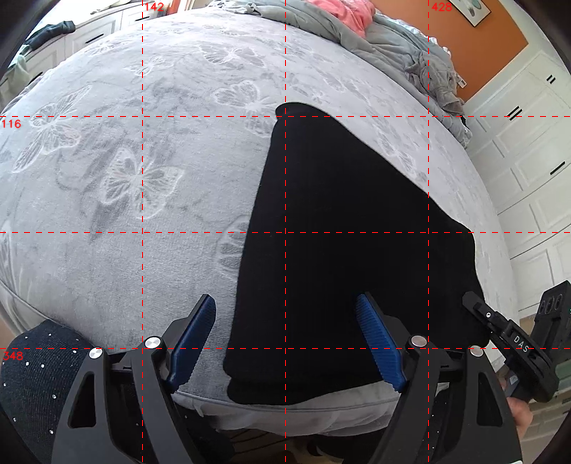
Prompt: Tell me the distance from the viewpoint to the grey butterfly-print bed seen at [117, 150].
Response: The depth is 5.4 inches.

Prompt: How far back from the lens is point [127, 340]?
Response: Point [127, 340] sits about 3.8 inches away.

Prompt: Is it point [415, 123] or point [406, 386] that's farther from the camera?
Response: Farther: point [415, 123]

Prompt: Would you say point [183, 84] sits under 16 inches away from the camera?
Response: Yes

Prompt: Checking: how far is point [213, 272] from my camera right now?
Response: Somewhere near 5.5 inches.

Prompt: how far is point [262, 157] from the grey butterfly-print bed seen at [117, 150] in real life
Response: It's about 5.4 inches.

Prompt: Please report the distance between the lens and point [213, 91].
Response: About 8.4 inches.

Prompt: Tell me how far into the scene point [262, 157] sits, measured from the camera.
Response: Looks like 7.9 inches.

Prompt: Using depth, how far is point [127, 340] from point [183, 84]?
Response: Somewhere around 10.6 inches.

